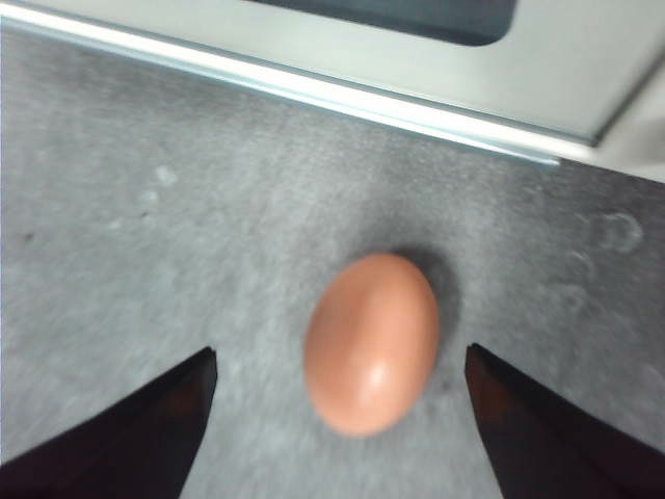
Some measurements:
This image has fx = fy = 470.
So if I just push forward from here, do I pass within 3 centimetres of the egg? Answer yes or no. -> Yes.
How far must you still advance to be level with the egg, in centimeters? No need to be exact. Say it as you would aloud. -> Two centimetres.
